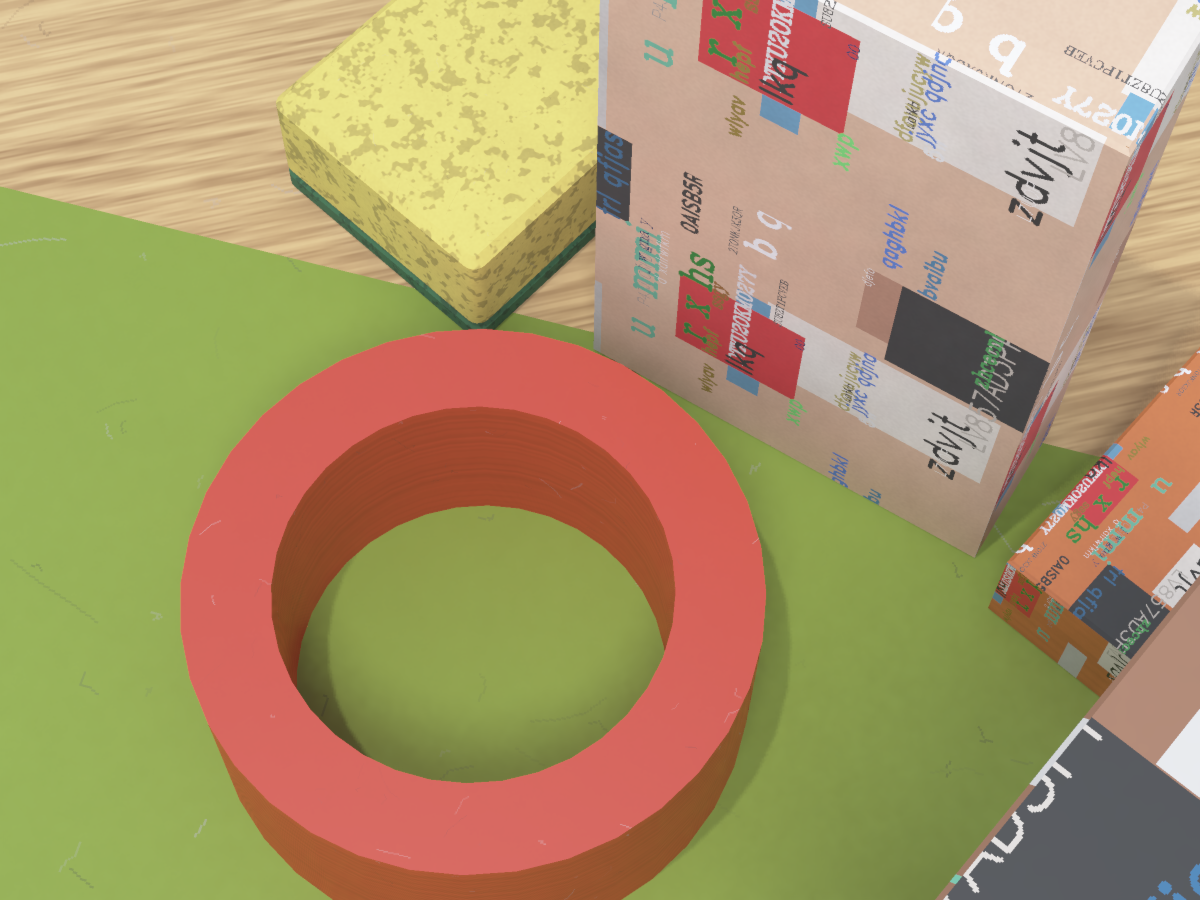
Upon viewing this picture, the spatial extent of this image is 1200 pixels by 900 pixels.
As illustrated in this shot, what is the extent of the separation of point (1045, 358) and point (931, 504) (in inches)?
3.09

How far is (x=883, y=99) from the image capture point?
1.309 ft

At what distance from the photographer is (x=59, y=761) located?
19.66 inches

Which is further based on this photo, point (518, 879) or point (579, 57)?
point (579, 57)

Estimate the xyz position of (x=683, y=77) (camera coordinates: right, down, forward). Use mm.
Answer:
(14, -64, 427)

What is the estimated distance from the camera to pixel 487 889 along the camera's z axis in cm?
45.1

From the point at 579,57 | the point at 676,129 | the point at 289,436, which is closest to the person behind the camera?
the point at 676,129

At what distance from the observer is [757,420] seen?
52.3 cm

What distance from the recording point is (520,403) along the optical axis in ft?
1.578

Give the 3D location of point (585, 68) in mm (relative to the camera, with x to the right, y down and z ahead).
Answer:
(-3, -82, 531)

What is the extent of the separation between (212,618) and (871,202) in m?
0.145

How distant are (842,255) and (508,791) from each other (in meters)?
0.114

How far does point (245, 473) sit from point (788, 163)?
0.401 feet

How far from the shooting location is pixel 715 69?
0.419 meters

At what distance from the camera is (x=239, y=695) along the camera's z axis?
0.455 m

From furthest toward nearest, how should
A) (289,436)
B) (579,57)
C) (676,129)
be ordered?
1. (579,57)
2. (289,436)
3. (676,129)

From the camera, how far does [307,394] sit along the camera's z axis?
1.579 ft

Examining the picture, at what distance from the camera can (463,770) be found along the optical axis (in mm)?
500

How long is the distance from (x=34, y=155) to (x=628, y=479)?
0.172 m

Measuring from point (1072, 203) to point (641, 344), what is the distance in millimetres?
147

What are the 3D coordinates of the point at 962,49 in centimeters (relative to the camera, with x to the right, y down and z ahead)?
(5.6, -6.2, 38.2)

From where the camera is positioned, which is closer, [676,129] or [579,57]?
[676,129]
